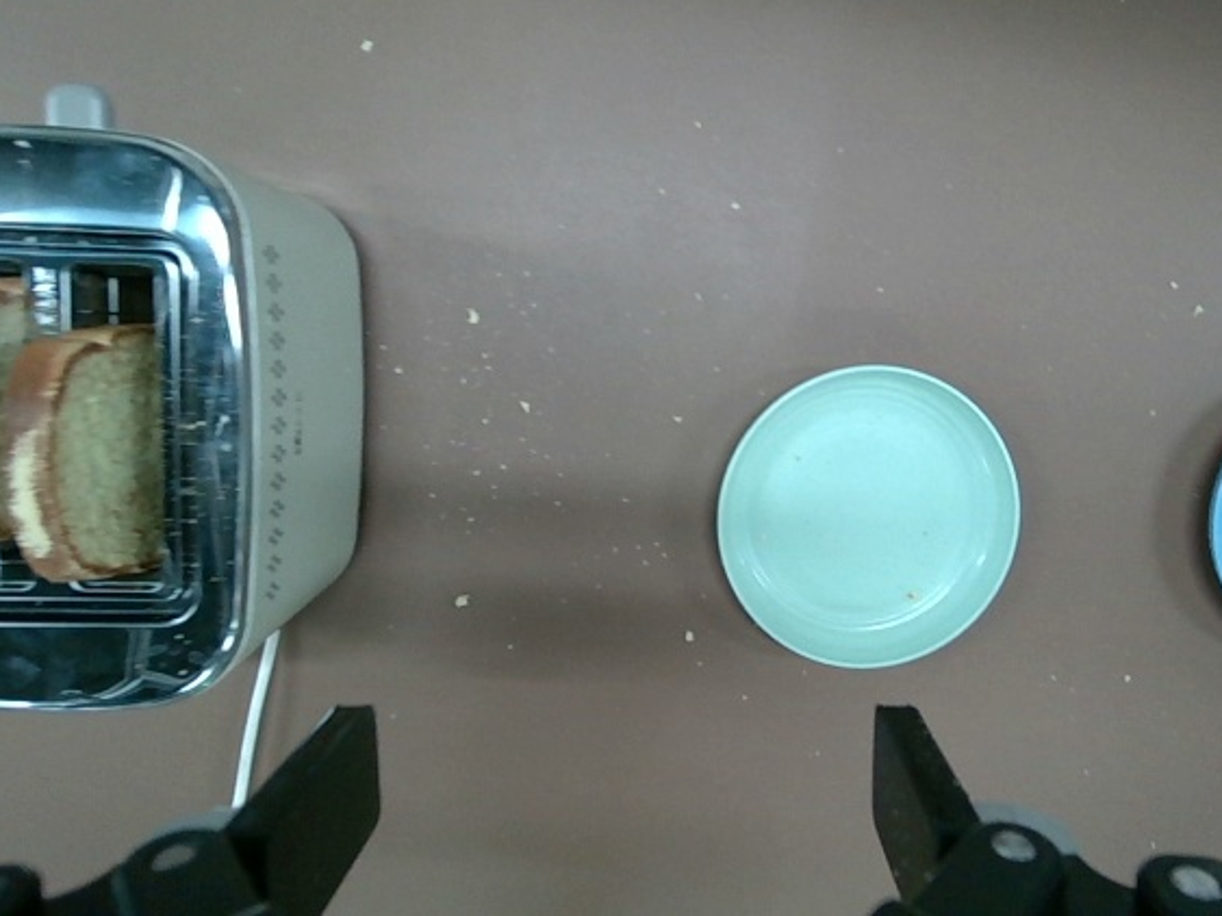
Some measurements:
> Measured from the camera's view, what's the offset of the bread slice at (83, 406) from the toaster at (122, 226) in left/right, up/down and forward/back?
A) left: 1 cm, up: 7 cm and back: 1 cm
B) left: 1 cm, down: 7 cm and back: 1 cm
B
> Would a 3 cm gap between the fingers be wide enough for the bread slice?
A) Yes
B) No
B
